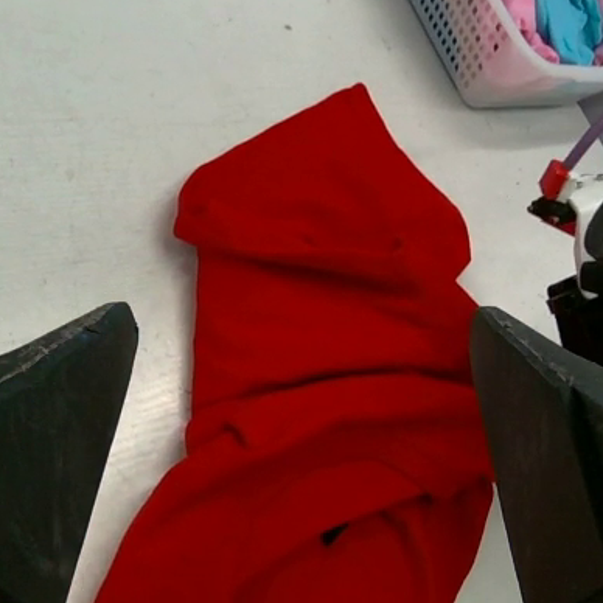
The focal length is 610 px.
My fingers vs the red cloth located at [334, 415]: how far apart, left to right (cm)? right by 1.3 cm
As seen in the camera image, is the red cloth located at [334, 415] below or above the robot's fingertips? below
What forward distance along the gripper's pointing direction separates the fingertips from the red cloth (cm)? 6.5 cm
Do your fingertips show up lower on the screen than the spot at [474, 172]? yes
